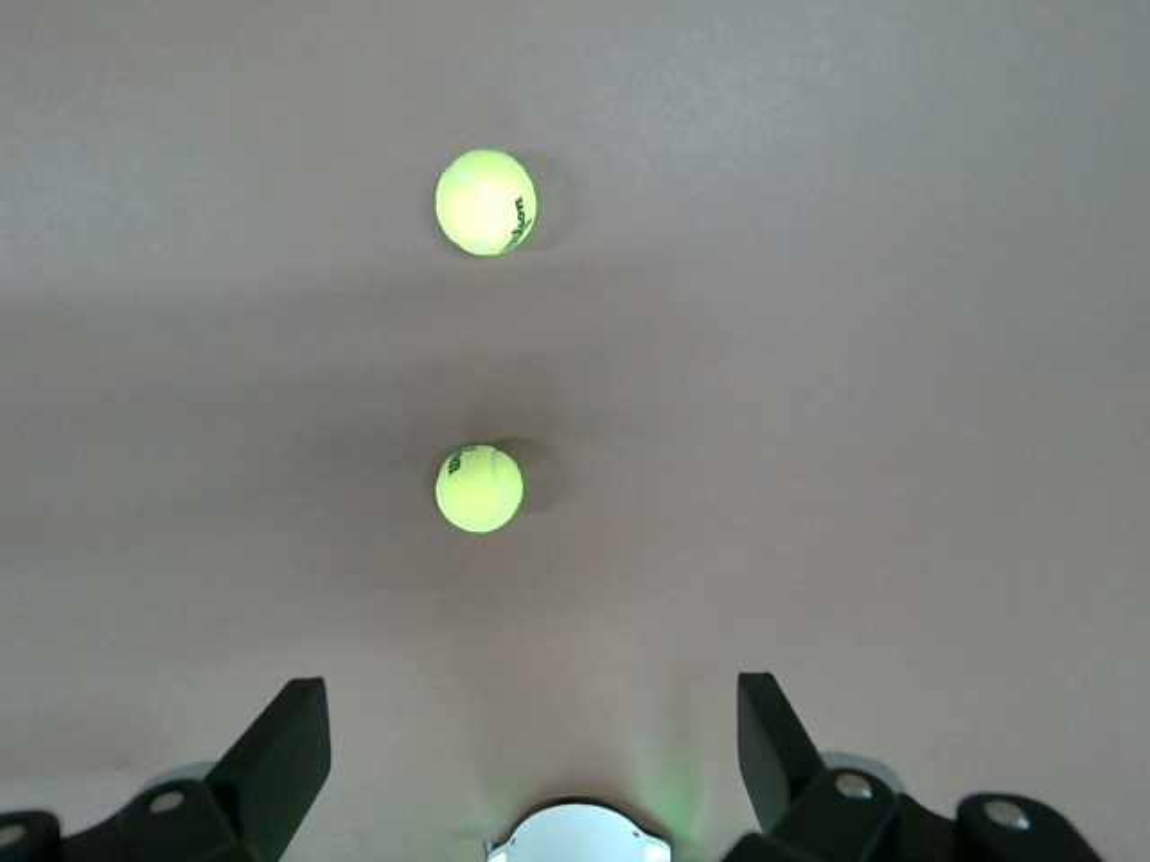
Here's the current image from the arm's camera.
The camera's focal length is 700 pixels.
I'd like the distance from the camera to the ball at pixel (486, 196). I need it in millimeters. Digits only.
444
110 mm: is the ball at pixel (486, 196) wider than that?
no
